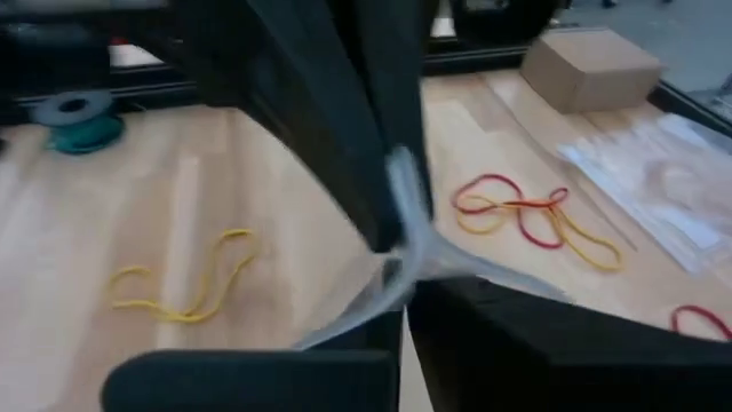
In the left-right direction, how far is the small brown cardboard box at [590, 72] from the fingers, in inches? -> right 8.9 in
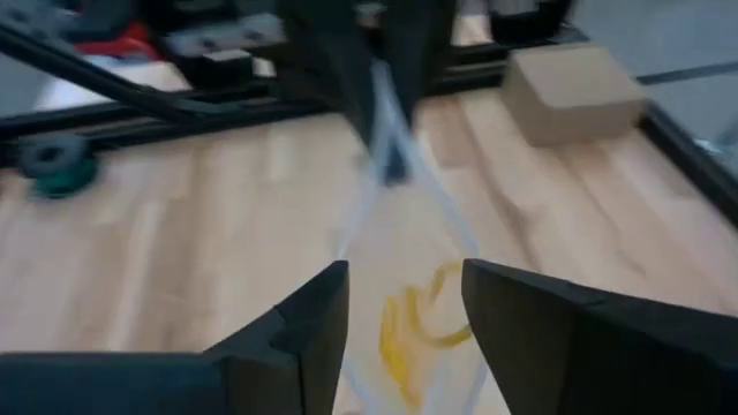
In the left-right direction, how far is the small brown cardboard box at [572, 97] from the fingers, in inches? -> right 7.5 in
